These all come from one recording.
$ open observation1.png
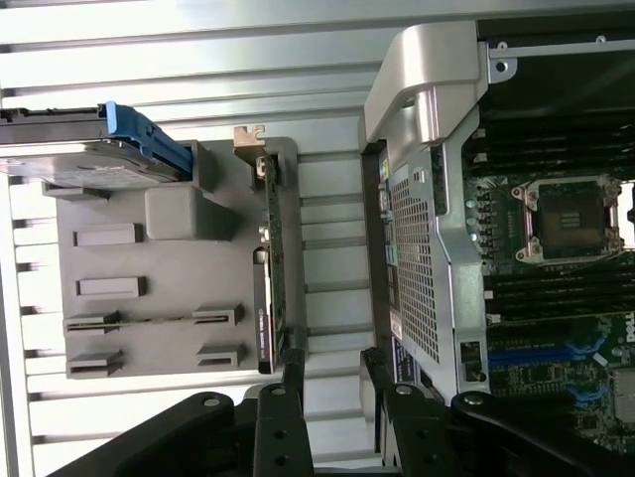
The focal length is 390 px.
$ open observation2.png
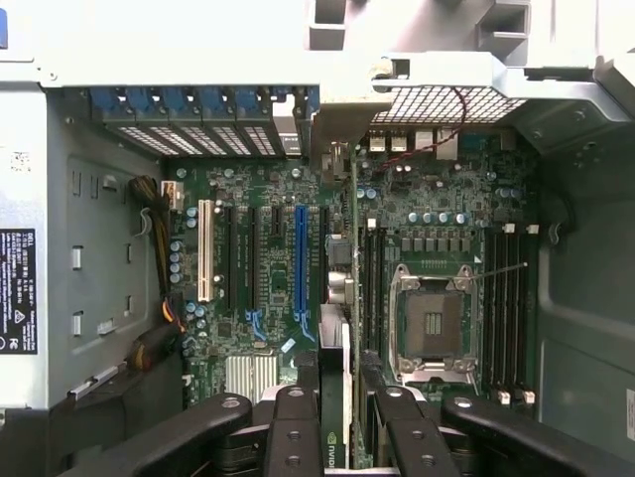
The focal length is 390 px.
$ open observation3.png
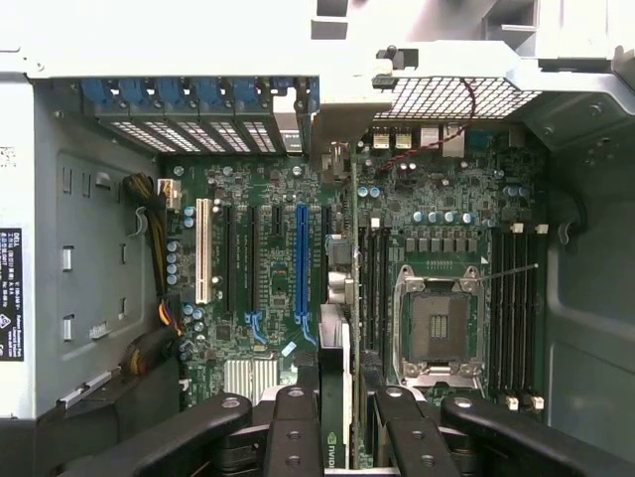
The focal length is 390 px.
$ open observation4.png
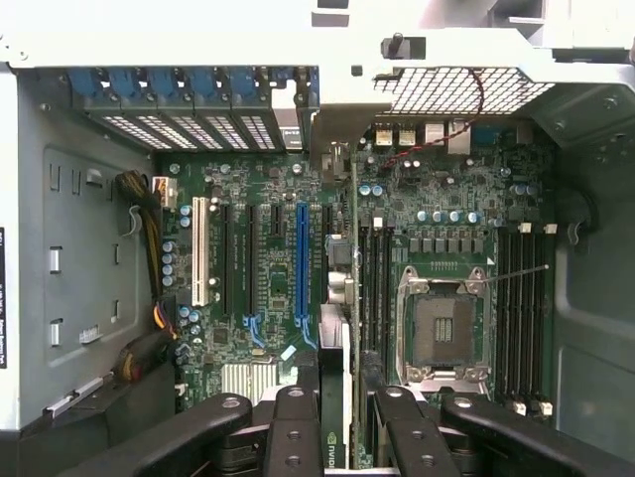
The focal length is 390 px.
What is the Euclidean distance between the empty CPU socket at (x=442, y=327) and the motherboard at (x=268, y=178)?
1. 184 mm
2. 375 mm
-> 1
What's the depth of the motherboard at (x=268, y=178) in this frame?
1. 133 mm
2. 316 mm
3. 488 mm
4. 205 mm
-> 2
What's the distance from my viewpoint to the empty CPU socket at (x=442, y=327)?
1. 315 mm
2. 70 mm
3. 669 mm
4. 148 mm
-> 1
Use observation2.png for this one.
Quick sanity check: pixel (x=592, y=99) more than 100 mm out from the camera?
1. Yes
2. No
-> 1
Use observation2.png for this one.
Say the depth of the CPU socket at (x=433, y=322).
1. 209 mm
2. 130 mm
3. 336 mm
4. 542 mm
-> 3
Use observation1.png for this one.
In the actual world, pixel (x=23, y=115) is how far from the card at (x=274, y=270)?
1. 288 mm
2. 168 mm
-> 2
